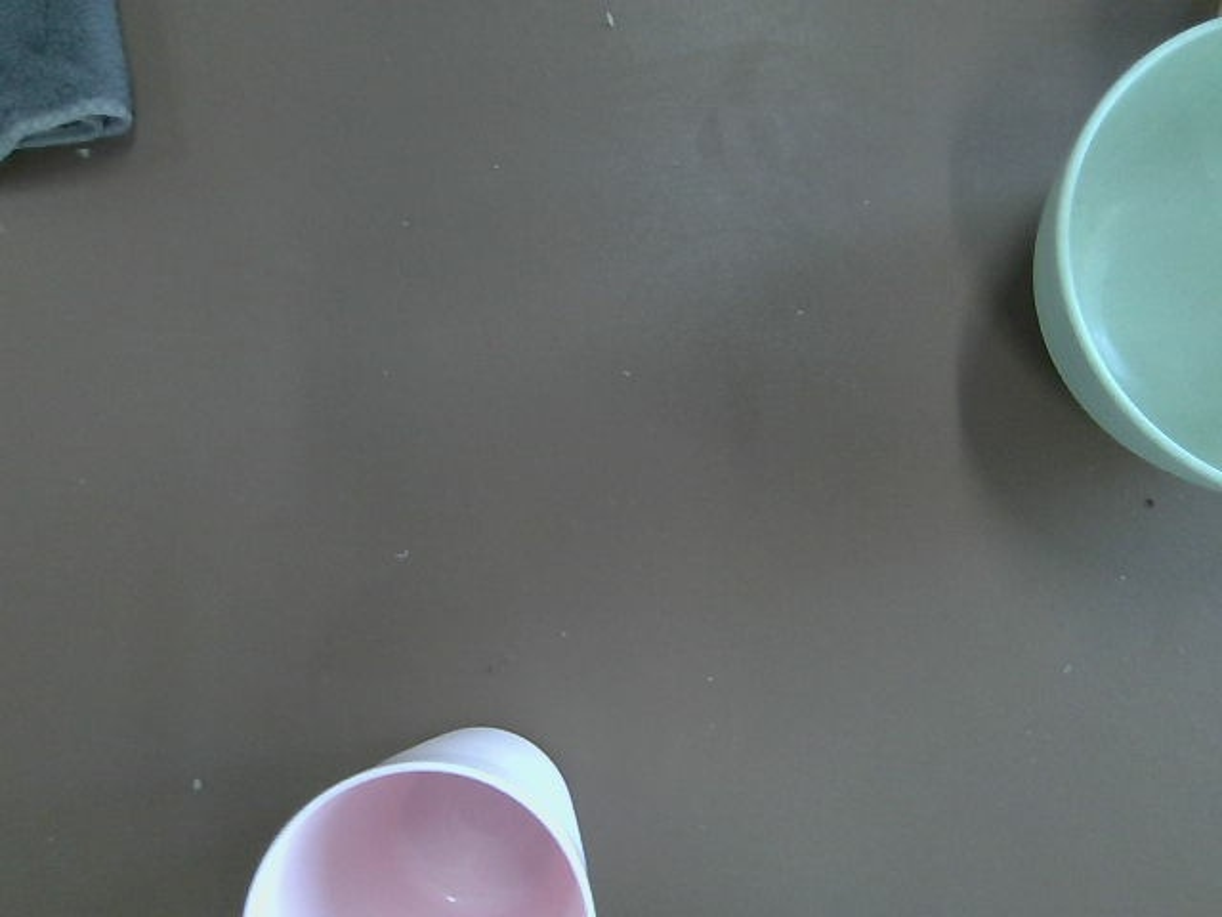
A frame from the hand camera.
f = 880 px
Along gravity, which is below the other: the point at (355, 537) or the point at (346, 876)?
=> the point at (355, 537)
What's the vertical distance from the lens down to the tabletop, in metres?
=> roughly 0.280 m
